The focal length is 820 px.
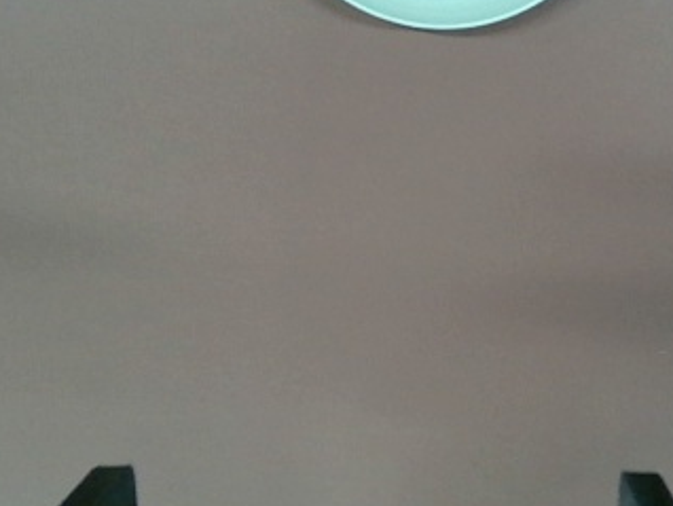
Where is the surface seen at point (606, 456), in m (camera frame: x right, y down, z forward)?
(0.204, 0.154, 0.611)

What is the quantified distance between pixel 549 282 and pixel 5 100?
0.386 m

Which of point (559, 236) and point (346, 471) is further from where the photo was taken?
point (346, 471)

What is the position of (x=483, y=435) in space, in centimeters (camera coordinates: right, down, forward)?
(11.1, 13.6, 61.6)

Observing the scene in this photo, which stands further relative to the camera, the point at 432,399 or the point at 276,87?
the point at 432,399

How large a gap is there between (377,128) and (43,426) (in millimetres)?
341

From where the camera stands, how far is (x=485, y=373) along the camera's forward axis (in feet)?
1.958

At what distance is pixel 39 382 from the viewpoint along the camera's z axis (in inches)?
25.09

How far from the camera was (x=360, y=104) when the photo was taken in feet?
1.760

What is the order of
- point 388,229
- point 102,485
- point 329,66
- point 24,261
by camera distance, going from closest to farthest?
point 102,485
point 329,66
point 388,229
point 24,261

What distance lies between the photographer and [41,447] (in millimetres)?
658

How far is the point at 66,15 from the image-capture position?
538 mm

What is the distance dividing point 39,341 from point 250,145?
0.715ft

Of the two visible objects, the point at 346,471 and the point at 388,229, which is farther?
the point at 346,471

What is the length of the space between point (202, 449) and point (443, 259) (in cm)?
23.8

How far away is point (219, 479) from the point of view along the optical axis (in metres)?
0.653

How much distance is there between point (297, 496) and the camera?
0.652 meters

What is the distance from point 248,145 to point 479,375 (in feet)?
0.765

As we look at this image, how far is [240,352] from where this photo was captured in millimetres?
612

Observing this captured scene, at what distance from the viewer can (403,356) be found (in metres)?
0.600

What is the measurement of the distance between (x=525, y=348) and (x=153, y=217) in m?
0.277

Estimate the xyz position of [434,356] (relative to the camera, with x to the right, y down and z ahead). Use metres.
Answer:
(0.072, 0.075, 0.597)

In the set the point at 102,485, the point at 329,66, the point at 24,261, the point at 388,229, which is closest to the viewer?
the point at 102,485
